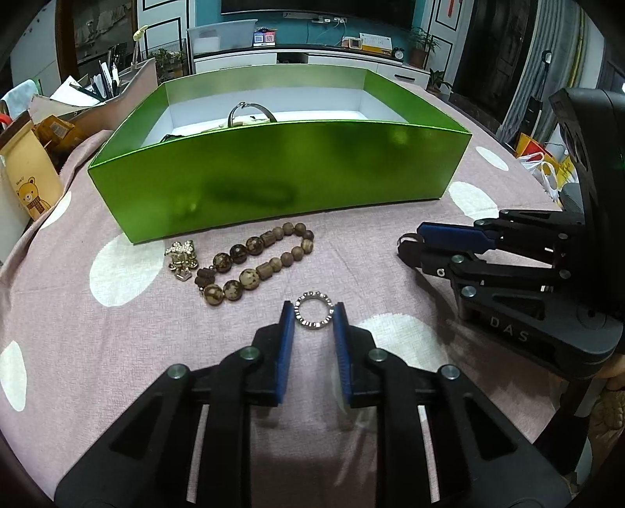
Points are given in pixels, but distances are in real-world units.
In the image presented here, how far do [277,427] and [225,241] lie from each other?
0.390ft

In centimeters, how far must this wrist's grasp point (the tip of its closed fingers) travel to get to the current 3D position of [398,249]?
7.2

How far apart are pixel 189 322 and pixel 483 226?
7.57 inches

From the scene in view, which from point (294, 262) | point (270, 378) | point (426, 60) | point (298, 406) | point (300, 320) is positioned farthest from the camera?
point (426, 60)

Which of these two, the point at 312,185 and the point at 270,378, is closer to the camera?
the point at 270,378

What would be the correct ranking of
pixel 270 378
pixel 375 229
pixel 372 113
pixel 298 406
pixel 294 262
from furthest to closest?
pixel 372 113 > pixel 375 229 > pixel 294 262 > pixel 298 406 > pixel 270 378

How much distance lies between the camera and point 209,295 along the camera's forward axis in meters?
0.122

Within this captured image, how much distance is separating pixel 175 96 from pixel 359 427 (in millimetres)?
365

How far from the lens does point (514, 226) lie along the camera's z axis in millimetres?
114

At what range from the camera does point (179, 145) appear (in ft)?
0.340

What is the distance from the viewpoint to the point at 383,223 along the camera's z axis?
178mm

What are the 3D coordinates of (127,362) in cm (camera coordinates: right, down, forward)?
(-10.8, 6.7, 9.7)

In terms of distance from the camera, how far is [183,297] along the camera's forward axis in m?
0.128

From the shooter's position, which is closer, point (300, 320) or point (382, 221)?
point (300, 320)

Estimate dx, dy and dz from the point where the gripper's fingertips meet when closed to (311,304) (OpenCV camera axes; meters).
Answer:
(0.000, -0.003, 0.004)

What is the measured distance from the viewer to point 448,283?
14.9 centimetres

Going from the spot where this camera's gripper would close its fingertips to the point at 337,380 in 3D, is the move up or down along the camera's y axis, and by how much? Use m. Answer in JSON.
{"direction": "down", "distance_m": 0.033}

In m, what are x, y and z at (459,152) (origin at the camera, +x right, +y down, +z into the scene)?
(0.120, -0.079, 0.159)

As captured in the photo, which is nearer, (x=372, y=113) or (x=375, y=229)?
(x=375, y=229)

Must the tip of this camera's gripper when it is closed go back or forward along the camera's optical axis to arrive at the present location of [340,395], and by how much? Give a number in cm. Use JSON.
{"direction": "back", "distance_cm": 2.6}

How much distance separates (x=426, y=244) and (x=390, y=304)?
0.044 meters

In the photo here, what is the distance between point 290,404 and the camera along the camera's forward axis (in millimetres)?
100

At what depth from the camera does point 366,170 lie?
0.511 ft

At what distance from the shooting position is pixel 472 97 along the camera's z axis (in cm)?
192.5

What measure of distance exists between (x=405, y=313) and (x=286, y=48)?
189.0 cm

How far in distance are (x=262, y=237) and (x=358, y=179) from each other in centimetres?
7.7

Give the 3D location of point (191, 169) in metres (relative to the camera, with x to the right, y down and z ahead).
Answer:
(-0.068, -0.044, 0.118)
